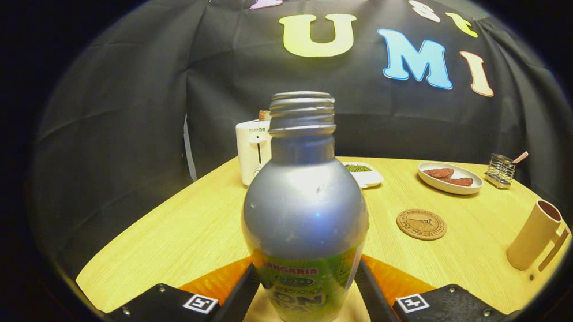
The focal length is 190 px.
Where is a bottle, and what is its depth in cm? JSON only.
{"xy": [304, 212], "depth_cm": 7.5}
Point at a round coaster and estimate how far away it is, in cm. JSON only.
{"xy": [420, 223], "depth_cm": 26.7}
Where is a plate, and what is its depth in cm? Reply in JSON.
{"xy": [443, 186], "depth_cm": 35.0}
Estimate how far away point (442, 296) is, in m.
0.061
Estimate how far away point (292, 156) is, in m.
0.081
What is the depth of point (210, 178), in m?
0.474
